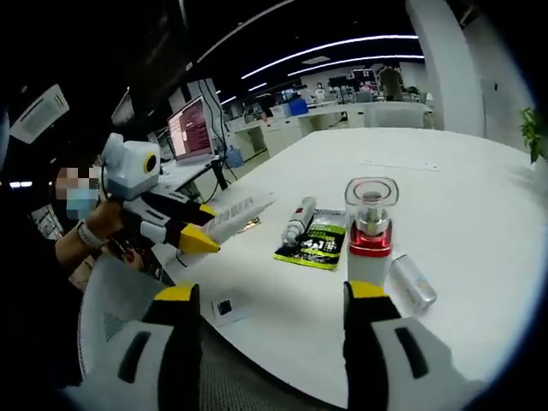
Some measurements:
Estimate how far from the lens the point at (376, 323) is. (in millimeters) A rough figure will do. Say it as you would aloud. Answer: Fifty-eight millimetres
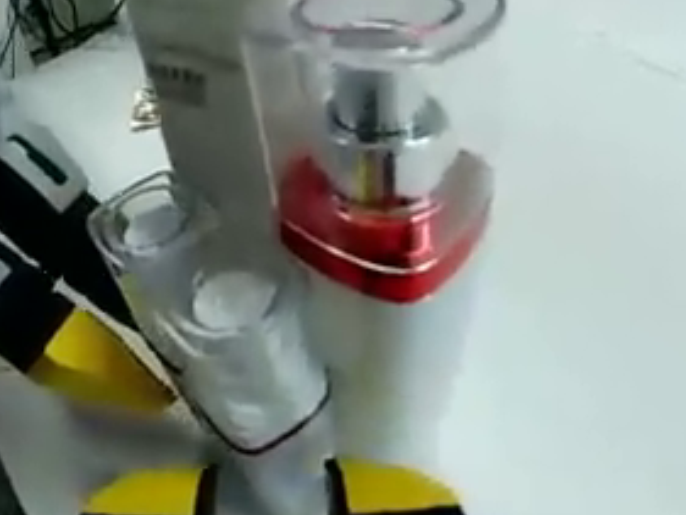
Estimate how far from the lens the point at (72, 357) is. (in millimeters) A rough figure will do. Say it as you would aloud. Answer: One hundred thirty-two millimetres
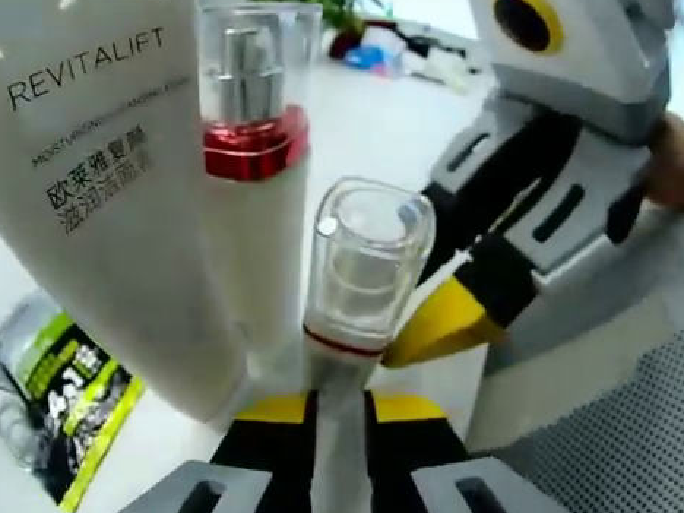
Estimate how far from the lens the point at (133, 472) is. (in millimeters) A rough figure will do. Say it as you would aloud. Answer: One hundred two millimetres
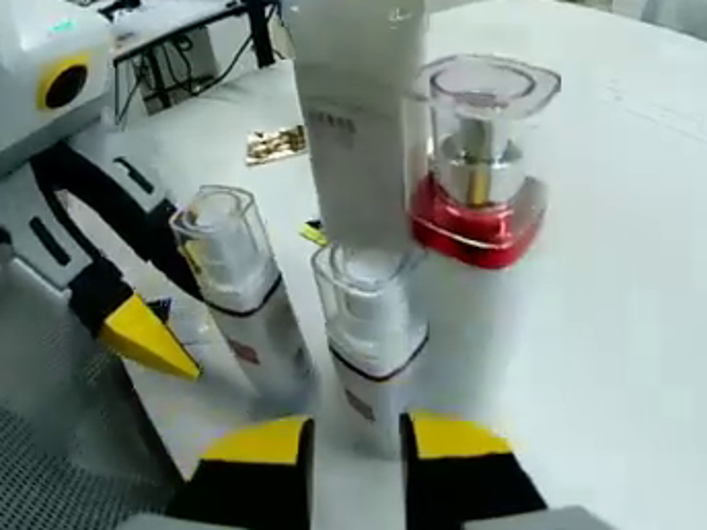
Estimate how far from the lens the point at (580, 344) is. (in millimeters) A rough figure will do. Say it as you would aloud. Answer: Two hundred nineteen millimetres
